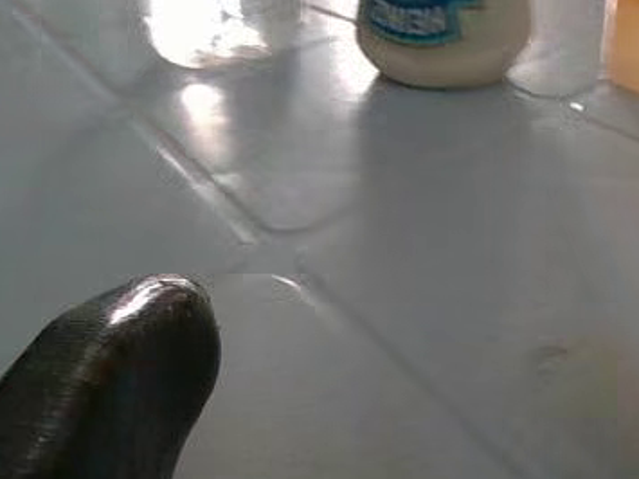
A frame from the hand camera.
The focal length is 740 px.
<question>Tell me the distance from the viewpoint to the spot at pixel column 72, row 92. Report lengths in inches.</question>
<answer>10.6 in from the camera.</answer>
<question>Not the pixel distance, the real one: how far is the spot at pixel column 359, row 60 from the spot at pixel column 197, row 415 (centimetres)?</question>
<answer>Looks like 18.9 cm.</answer>
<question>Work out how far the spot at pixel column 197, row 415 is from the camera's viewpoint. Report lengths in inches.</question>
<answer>The depth is 4.4 in.</answer>
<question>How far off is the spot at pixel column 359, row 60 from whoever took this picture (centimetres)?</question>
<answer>Roughly 27.4 cm from the viewpoint.</answer>
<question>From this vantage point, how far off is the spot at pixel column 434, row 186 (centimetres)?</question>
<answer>Roughly 19.0 cm from the viewpoint.</answer>
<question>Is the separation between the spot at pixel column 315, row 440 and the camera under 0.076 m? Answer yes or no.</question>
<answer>No</answer>
